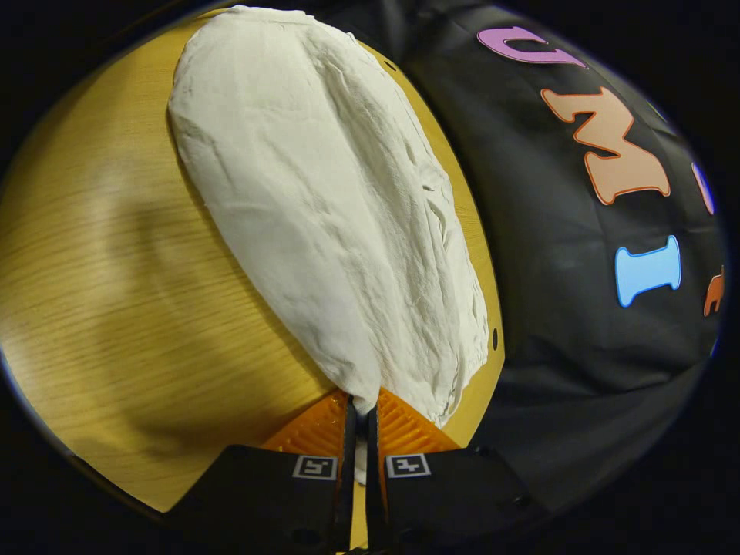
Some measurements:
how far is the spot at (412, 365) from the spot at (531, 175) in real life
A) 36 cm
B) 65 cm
B
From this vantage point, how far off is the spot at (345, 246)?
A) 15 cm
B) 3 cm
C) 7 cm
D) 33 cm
A
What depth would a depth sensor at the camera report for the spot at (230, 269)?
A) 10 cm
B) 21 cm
A
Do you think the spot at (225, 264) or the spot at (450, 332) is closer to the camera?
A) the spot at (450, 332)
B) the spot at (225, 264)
B
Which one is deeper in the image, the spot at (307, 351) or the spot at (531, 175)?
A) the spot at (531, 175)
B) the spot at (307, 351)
A
